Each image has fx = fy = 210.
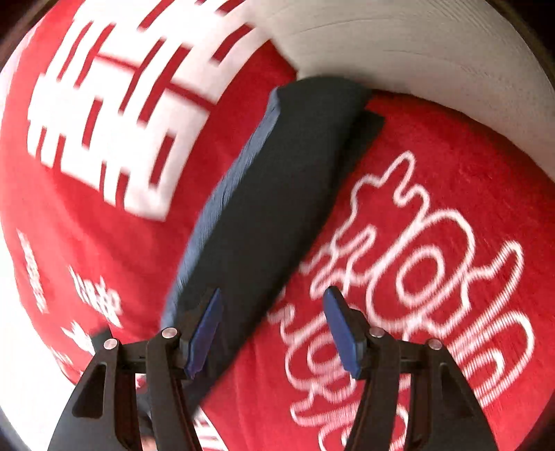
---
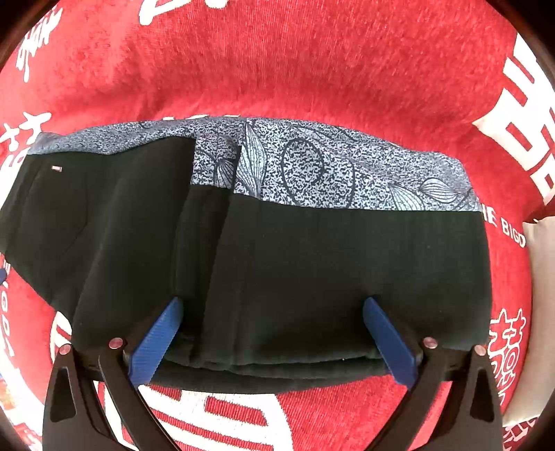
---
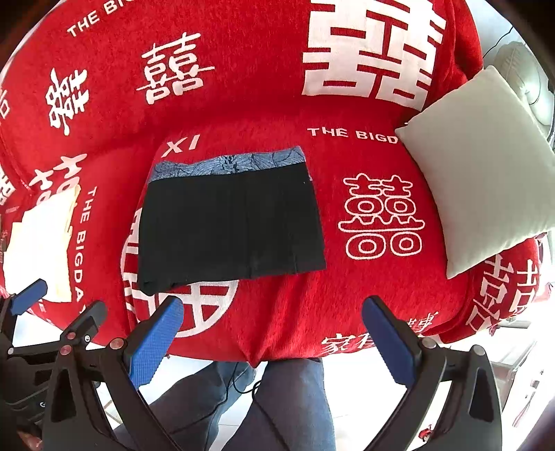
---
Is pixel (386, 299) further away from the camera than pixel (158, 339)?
yes

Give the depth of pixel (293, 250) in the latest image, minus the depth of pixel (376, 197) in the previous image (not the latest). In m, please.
0.14 meters

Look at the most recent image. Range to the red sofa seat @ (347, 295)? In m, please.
0.32 meters

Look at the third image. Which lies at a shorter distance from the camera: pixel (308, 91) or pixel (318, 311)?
pixel (318, 311)

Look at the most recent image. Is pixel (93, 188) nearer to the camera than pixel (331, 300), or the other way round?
pixel (331, 300)

